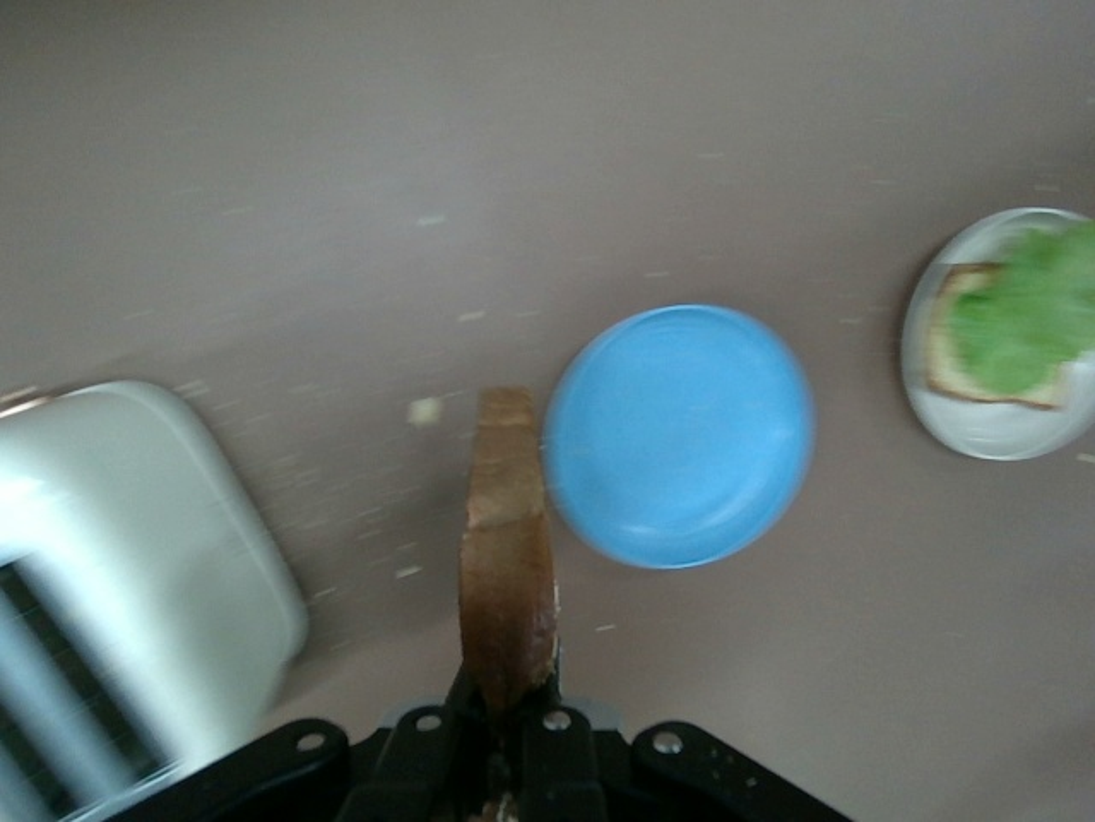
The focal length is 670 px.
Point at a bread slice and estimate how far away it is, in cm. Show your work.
Location: (507, 574)
Endpoints: (461, 552), (550, 552)
Span in the image = 550 − 461 = 89 px
Physical span ≈ 1.8 cm
Depth = focal length × physical span / span in the image = 670 × 1.8 / 89 = 13.6 cm
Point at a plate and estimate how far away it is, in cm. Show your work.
Location: (678, 423)
Endpoints: (679, 305), (679, 565)
Span in the image = 565 − 305 = 260 px
Physical span ≈ 19.9 cm
Depth = focal length × physical span / span in the image = 670 × 19.9 / 260 = 51.3 cm
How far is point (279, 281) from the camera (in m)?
0.44
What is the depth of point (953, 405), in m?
0.54
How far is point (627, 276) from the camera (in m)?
0.48
